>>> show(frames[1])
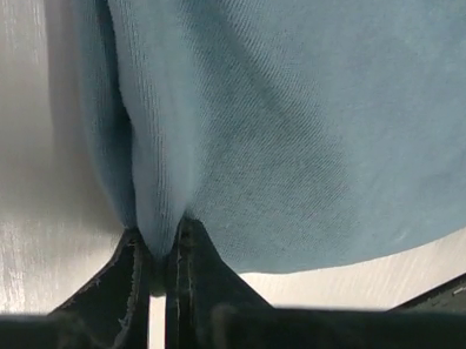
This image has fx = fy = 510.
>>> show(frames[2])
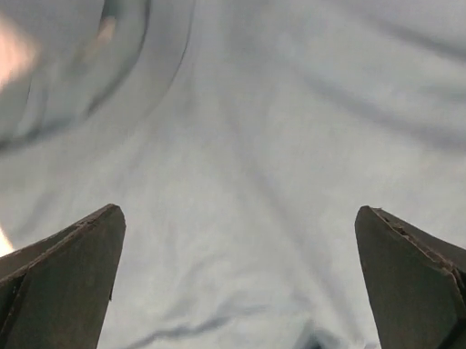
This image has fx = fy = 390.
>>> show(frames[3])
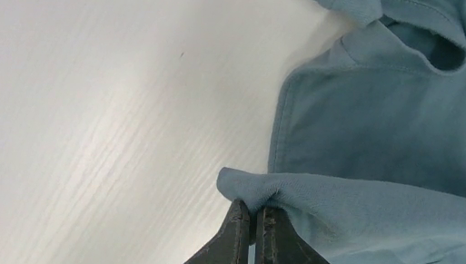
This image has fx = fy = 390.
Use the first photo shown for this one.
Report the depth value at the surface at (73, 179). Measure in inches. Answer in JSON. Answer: {"answer_in": 4.9}
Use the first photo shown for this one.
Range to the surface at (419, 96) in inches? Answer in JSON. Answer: {"answer_in": 7.4}
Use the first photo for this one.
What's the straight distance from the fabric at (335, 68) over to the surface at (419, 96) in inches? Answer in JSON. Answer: {"answer_in": 1.9}
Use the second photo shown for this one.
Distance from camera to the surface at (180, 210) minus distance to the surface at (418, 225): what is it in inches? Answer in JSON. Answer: {"answer_in": -2.0}
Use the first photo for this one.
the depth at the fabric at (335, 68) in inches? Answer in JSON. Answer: {"answer_in": 6.1}
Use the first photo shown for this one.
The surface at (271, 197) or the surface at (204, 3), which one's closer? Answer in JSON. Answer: {"answer": "surface at (204, 3)"}
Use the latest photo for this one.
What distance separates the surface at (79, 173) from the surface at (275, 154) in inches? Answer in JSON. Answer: {"answer_in": 5.0}
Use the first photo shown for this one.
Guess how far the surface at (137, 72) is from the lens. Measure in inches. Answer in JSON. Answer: {"answer_in": 4.5}
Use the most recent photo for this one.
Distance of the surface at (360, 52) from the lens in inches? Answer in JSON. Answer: {"answer_in": 9.1}
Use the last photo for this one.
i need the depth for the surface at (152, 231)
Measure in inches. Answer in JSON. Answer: {"answer_in": 10.2}
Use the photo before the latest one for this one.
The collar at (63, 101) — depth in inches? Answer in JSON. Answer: {"answer_in": 8.5}
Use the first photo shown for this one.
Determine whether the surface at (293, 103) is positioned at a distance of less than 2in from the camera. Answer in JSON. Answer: {"answer": false}
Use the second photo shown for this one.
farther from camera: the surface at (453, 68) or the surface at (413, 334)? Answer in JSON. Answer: {"answer": "surface at (453, 68)"}
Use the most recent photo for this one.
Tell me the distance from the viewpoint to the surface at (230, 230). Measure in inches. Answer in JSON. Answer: {"answer_in": 4.3}
